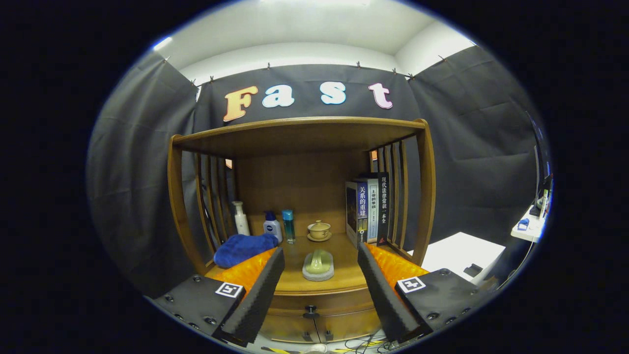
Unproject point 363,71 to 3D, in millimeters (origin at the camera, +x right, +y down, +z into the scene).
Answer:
(388, -1107, 1015)

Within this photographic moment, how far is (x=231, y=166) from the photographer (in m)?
0.552

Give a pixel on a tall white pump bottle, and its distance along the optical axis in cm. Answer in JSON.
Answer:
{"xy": [241, 218], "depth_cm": 50.7}

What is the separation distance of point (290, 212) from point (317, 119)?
1.217 ft

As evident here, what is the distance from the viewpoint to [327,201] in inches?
24.26

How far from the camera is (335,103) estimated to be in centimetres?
98.7

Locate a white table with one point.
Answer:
(462,253)

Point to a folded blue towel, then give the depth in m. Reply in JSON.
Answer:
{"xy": [244, 249], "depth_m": 0.375}

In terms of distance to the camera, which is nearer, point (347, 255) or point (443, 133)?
point (347, 255)

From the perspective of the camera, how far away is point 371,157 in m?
0.601

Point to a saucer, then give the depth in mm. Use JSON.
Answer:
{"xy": [320, 239], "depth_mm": 540}

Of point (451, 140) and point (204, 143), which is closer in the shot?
point (204, 143)

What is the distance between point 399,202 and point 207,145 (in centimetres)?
53.7

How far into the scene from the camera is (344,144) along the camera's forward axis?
0.467m

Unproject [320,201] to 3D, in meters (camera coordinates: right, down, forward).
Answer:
(0.007, 0.078, 0.613)

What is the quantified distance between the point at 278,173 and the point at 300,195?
4.86 inches

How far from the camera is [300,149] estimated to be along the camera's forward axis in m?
0.504

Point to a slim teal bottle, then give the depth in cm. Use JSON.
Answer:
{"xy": [288, 225], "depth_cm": 53.4}

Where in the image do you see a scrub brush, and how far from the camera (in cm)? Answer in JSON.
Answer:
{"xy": [318, 272], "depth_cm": 31.0}

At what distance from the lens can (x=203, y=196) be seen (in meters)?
0.375

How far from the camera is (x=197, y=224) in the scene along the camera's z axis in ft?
2.873

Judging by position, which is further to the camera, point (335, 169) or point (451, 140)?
point (451, 140)

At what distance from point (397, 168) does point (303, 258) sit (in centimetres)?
40.2
